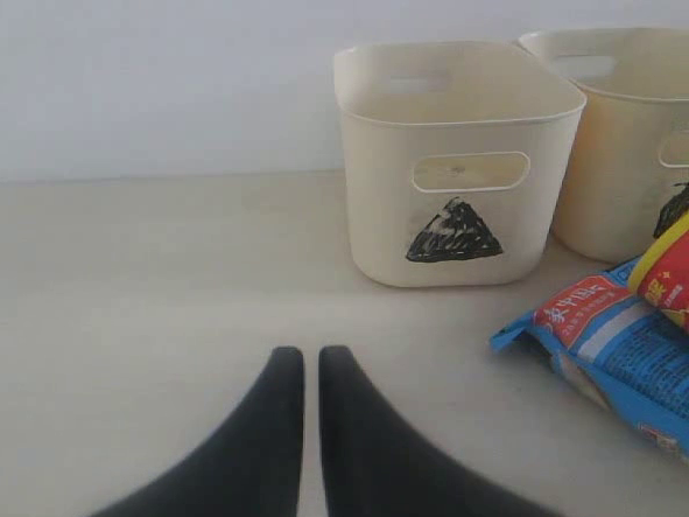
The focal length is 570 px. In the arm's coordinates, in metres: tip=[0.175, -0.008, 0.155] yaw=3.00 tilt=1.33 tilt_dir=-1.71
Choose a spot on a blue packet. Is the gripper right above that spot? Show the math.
Blue packet: at (620, 355)
Spot straight below the gripper: below the picture
Offset right in the picture ≈ 0.160 m
Offset up in the picture ≈ 0.144 m
Picture right, in the arm's axes = (cos(yaw), sin(yaw)) = (cos(3.00), sin(3.00)) = (-0.990, 0.141)
Picture up, in the arm's axes = (-sin(yaw), cos(yaw)) = (-0.141, -0.990)
Move = offset right * picture right + offset up * picture up = 0.160 * (-0.990, 0.141) + 0.144 * (-0.141, -0.990) = (-0.179, -0.120) m
Goal = tip + move = (0.175, -0.008) + (-0.179, -0.120) = (-0.004, -0.128) m
Length of the move = sqrt((-0.179)^2 + (-0.120)^2) = 0.216 m
Lined up (within 0.02 m)? 0.216 >= 0.02, so no
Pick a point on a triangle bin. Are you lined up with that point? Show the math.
Triangle bin: at (457, 165)
Spot straight below the gripper: below the picture
Offset right in the picture ≈ 0.108 m
Offset up in the picture ≈ 0.321 m
Picture right, in the arm's axes = (cos(yaw), sin(yaw)) = (cos(3.00), sin(3.00)) = (-0.990, 0.141)
Picture up, in the arm's axes = (-sin(yaw), cos(yaw)) = (-0.141, -0.990)
Move = offset right * picture right + offset up * picture up = 0.108 * (-0.990, 0.141) + 0.321 * (-0.141, -0.990) = (-0.152, -0.303) m
Goal = tip + move = (0.175, -0.008) + (-0.152, -0.303) = (0.023, -0.311) m
Length of the move = sqrt((-0.152)^2 + (-0.303)^2) = 0.339 m
Lined up (within 0.02 m)? 0.339 >= 0.02, so no
